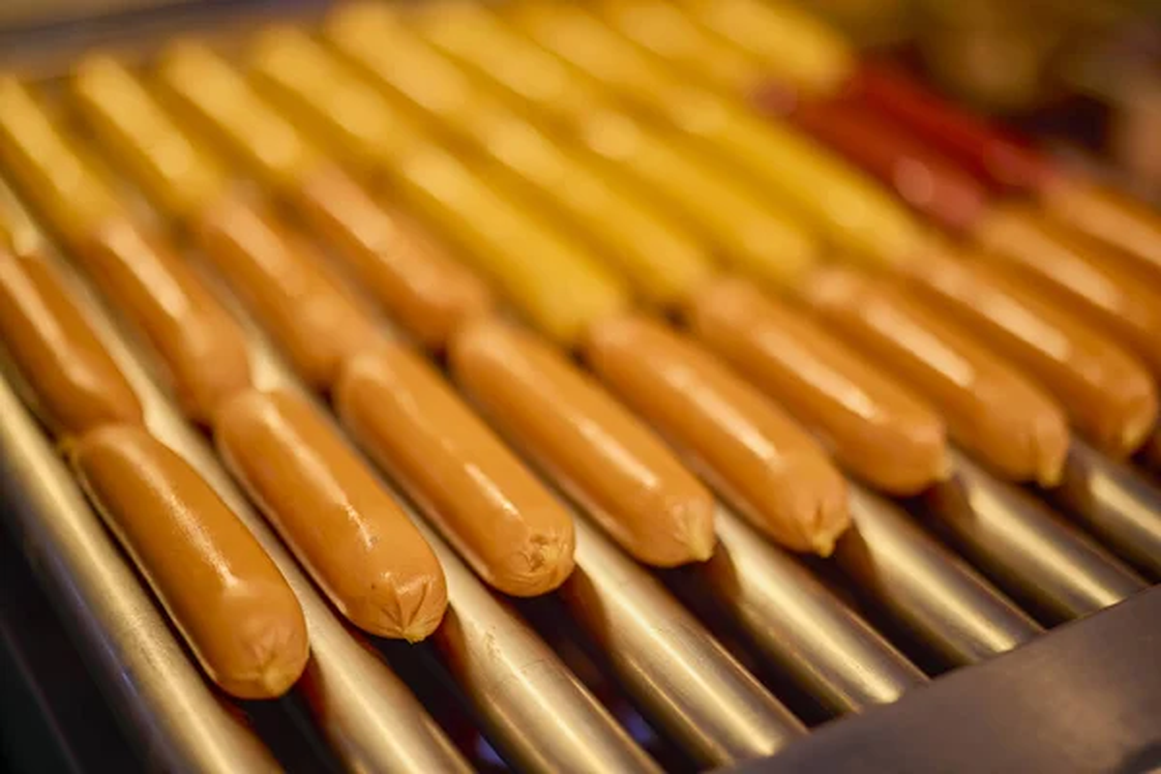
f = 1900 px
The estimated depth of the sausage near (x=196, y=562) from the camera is 20.9 inches.
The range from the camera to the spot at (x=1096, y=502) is 23.8 inches.
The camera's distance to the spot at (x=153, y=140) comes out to 28.9 inches.
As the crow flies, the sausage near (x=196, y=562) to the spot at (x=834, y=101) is 14.8 inches.
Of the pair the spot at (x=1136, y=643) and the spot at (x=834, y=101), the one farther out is the spot at (x=834, y=101).
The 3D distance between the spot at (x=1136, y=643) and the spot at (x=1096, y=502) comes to 3.3 inches.
